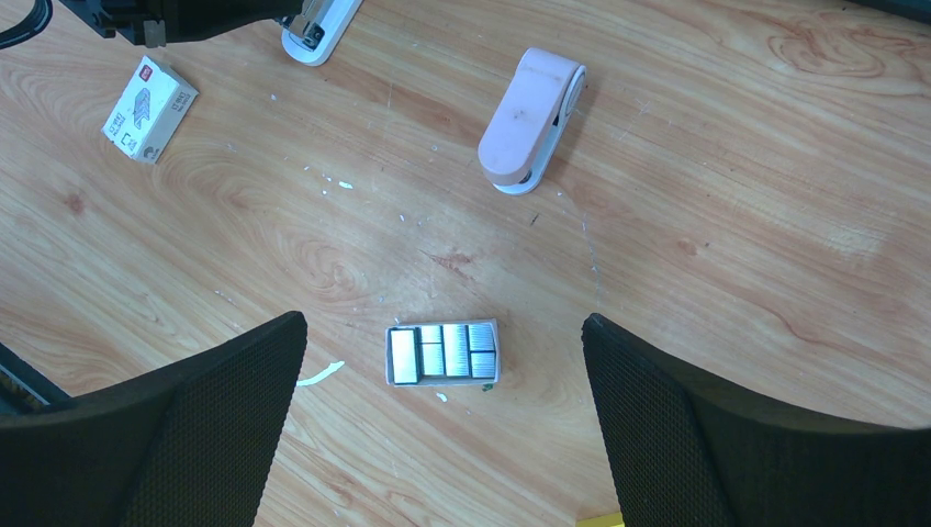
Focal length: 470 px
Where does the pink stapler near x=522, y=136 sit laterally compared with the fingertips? right by 31 mm
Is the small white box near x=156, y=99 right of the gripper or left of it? left
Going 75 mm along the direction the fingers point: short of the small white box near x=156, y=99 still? yep
